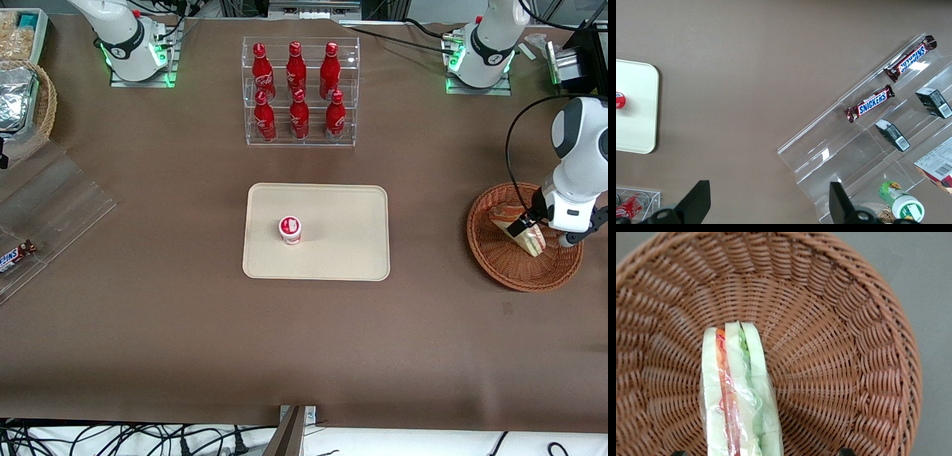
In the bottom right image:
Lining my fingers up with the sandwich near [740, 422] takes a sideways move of 0.6 inches to the left.
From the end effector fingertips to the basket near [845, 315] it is 5.7 inches.
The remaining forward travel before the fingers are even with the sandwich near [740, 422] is 0.4 inches.
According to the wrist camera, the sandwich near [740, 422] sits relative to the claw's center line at 0.3 inches up.
